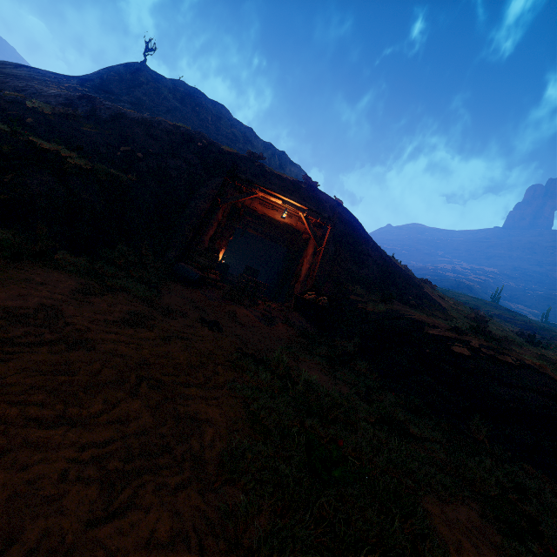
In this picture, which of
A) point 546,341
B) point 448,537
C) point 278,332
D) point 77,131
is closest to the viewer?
point 448,537

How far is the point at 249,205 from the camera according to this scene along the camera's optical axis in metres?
13.7

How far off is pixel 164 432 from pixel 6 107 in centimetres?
1693

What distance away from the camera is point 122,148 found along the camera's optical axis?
525 inches

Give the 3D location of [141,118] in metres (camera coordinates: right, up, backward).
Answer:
(-8.14, 9.49, -16.55)

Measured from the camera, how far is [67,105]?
16250mm

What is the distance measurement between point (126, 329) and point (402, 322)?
26.9ft

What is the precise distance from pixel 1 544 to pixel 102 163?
1318 centimetres

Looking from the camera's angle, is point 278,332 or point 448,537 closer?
point 448,537

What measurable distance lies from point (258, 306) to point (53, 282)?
6928 mm

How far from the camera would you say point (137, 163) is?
12773mm

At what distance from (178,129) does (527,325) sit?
4448 centimetres

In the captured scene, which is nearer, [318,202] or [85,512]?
[85,512]

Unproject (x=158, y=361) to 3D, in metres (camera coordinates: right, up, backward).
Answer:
(-1.52, -1.05, -3.53)

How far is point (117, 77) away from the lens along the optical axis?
3488 centimetres

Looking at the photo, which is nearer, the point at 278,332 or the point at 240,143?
the point at 278,332

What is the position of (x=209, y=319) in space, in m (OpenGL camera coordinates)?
(-1.73, -1.03, -6.96)

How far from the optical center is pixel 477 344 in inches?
307

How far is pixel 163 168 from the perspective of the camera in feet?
44.3

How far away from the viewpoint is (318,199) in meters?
16.9

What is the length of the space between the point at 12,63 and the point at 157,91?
13768 millimetres

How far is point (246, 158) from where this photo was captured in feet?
59.2

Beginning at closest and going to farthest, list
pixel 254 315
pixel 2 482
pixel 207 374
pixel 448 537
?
pixel 2 482
pixel 448 537
pixel 207 374
pixel 254 315
